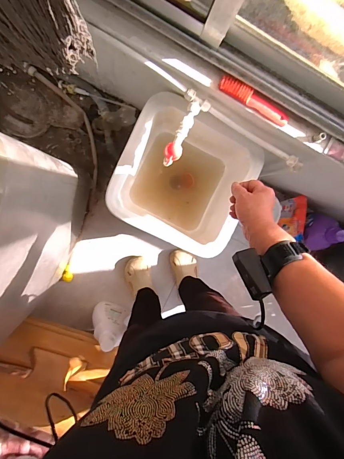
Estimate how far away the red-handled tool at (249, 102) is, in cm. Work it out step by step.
Edge pixels: (220, 80), (287, 122)
Actual size across the line of sight ≈ 19.1 cm
Size in pixels = √((287 - 220)² + (122 - 80)²) = 79 px
Focal length ≈ 290 px
Distance = focal length × actual size / size in pixels = 290 × 19.1 / 79 = 70.1 cm
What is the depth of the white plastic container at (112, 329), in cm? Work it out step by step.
Edge pixels: (108, 302), (108, 352)
Actual size across the line of sight ≈ 19.0 cm
Size in pixels = 352 - 302 = 50 px
Distance = focal length × actual size / size in pixels = 290 × 19.0 / 50 = 110.2 cm
